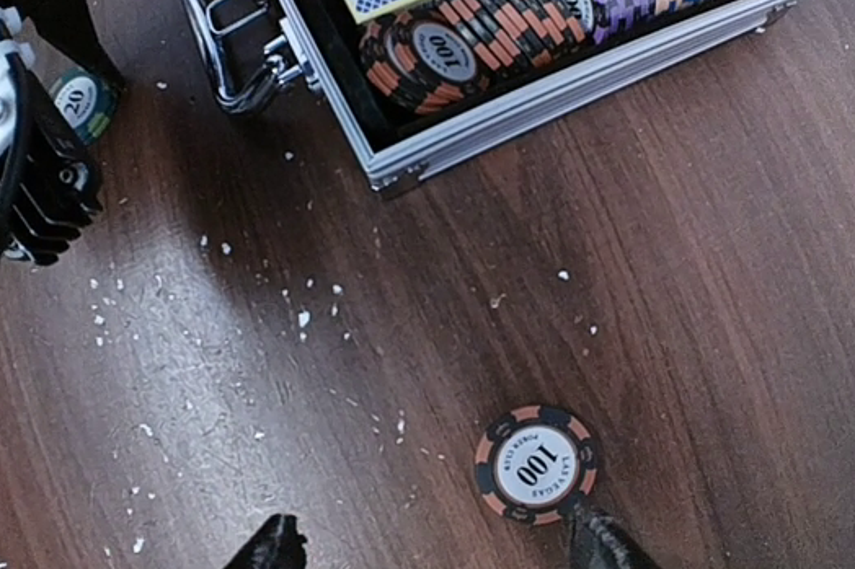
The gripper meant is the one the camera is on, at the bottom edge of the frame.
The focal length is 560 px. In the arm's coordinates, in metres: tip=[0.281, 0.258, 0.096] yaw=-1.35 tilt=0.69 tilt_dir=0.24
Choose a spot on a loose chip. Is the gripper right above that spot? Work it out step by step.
Loose chip: at (537, 465)
Spot straight below the gripper: (442, 478)
Offset right in the image ≈ 0.031 m
Offset up in the image ≈ 0.004 m
Image right, in the arm's axes = (cos(yaw), sin(yaw)) = (cos(-1.35), sin(-1.35)) = (0.219, -0.976)
Image up, in the arm's axes = (-sin(yaw), cos(yaw)) = (0.976, 0.219)
Move = offset right × image right + offset up × image up = 0.031 × (0.219, -0.976) + 0.004 × (0.976, 0.219) = (0.011, -0.029) m
Goal = tip + move = (0.281, 0.258) + (0.011, -0.029) = (0.292, 0.229) m
Length of the move = √(0.011² + (-0.029)²) = 0.031 m
Lined up (within 0.02 m)? 0.031 ≥ 0.02, so no
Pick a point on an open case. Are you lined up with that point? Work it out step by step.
Open case: at (601, 80)
Spot straight below the gripper: (442, 478)
Offset right in the image ≈ 0.058 m
Offset up in the image ≈ 0.129 m
Image right, in the arm's axes = (cos(yaw), sin(yaw)) = (cos(-1.35), sin(-1.35)) = (0.219, -0.976)
Image up, in the arm's axes = (-sin(yaw), cos(yaw)) = (0.976, 0.219)
Move = offset right × image right + offset up × image up = 0.058 × (0.219, -0.976) + 0.129 × (0.976, 0.219) = (0.139, -0.028) m
Goal = tip + move = (0.281, 0.258) + (0.139, -0.028) = (0.420, 0.230) m
Length of the move = √(0.139² + (-0.028)²) = 0.142 m
Lined up (within 0.02 m)? 0.142 ≥ 0.02, so no
